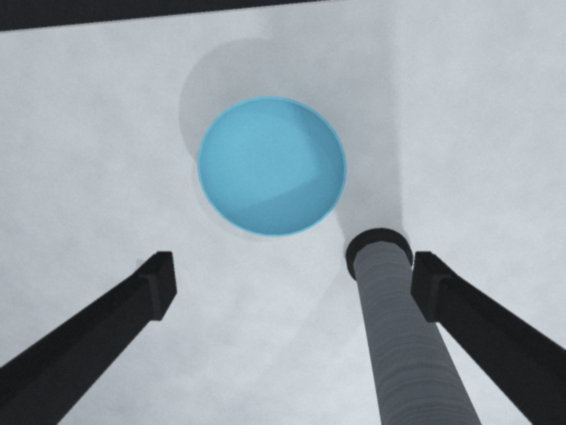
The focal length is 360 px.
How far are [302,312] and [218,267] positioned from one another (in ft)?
0.49

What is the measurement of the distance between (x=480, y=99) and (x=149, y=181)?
1.351 ft

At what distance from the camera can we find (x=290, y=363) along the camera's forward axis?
62.3 cm

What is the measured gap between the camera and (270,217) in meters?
0.46

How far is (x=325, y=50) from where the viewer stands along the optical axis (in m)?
0.39

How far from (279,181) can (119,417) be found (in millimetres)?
620

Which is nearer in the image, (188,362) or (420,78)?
(420,78)

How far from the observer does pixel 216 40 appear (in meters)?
0.39

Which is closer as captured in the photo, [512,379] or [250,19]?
[512,379]

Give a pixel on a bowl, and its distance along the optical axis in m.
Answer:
(271,166), 0.449 m

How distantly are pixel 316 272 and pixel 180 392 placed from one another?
0.38 meters

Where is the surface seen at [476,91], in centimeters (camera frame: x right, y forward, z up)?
(21.4, 39.8, 13.4)

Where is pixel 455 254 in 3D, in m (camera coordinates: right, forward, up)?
(0.239, 0.500, -0.058)

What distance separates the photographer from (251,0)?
3.607ft

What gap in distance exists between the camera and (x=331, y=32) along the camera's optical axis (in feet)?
1.24

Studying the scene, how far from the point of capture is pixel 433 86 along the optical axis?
1.306 feet

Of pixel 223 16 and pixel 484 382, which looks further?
pixel 484 382

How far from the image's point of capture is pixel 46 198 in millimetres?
494
